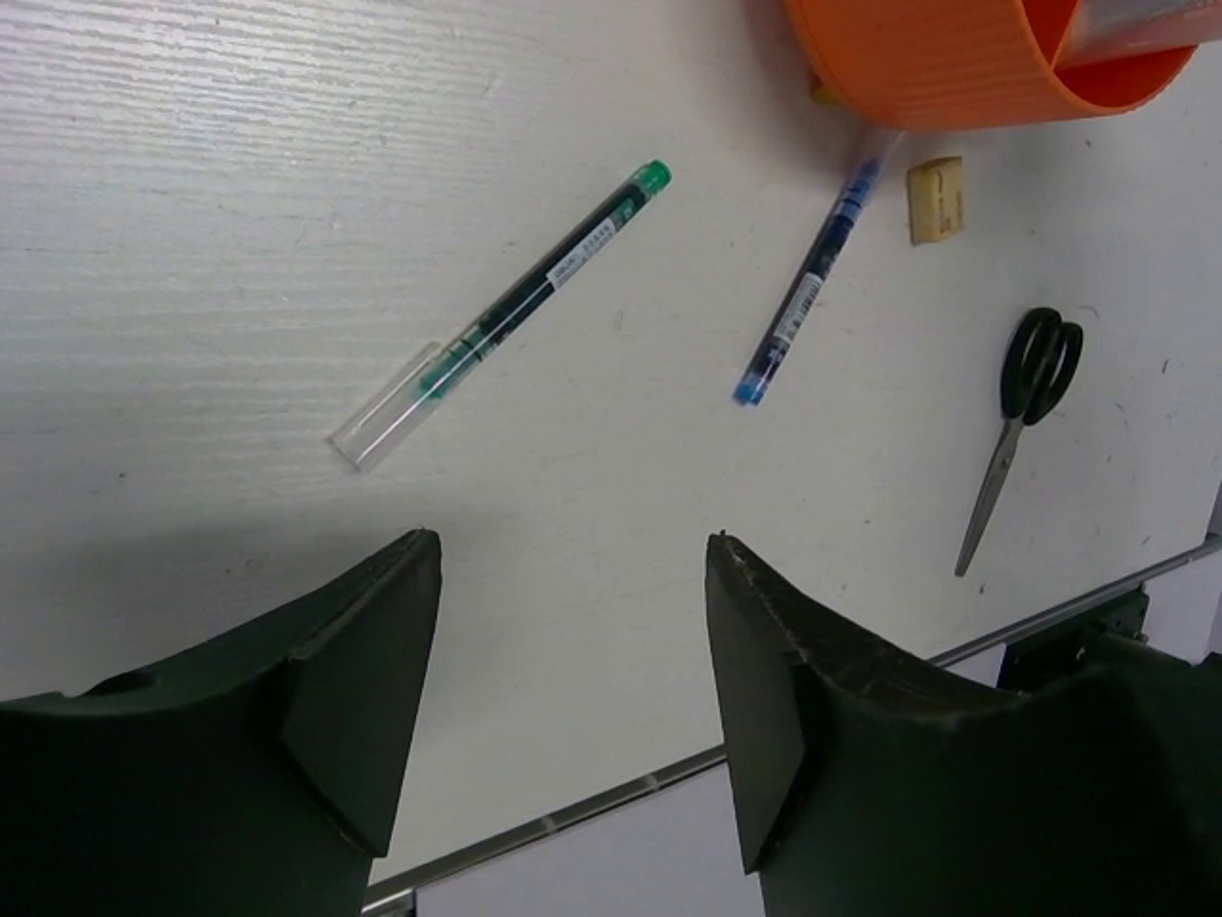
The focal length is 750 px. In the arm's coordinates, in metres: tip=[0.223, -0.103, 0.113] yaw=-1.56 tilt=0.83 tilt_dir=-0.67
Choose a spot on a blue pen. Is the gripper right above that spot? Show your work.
Blue pen: pixel (833, 228)
Spot straight below the gripper: (393, 445)
Error right in the picture ≈ 0.184 m
Error up in the picture ≈ 0.066 m
Picture right, in the arm's axes = (cos(yaw), sin(yaw)) = (cos(-1.56), sin(-1.56)) = (0.011, -1.000)
Picture up, in the arm's axes = (-sin(yaw), cos(yaw)) = (1.000, 0.011)
Move = error right × picture right + error up × picture up = 0.184 × (0.011, -1.000) + 0.066 × (1.000, 0.011) = (0.068, -0.183) m
Target = tip + move = (0.223, -0.103) + (0.068, -0.183) = (0.291, -0.286) m
Length of the move = √(0.068² + (-0.183)²) = 0.195 m
Lined up (within 0.02 m)? 0.195 ≥ 0.02, so no
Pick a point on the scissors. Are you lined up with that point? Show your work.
Scissors: pixel (1045, 348)
Spot straight below the gripper: (393, 445)
Error right in the picture ≈ 0.358 m
Error up in the picture ≈ 0.006 m
Picture right, in the arm's axes = (cos(yaw), sin(yaw)) = (cos(-1.56), sin(-1.56)) = (0.011, -1.000)
Picture up, in the arm's axes = (-sin(yaw), cos(yaw)) = (1.000, 0.011)
Move = error right × picture right + error up × picture up = 0.358 × (0.011, -1.000) + 0.006 × (1.000, 0.011) = (0.010, -0.358) m
Target = tip + move = (0.223, -0.103) + (0.010, -0.358) = (0.233, -0.461) m
Length of the move = √(0.010² + (-0.358)²) = 0.358 m
Lined up (within 0.02 m)? 0.358 ≥ 0.02, so no
